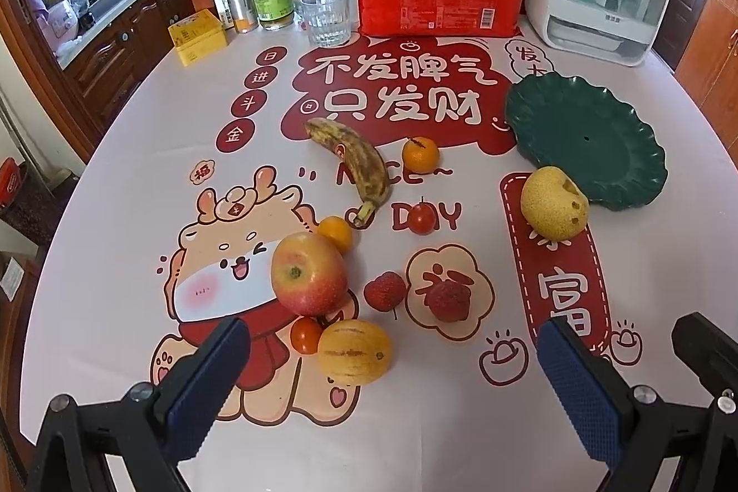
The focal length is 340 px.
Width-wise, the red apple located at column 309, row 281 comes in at 6.1 centimeters.
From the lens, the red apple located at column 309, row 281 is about 25.0 centimeters away.
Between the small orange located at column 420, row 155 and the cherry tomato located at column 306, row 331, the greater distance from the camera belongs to the small orange.
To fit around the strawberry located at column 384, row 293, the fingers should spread 3.4 centimeters.
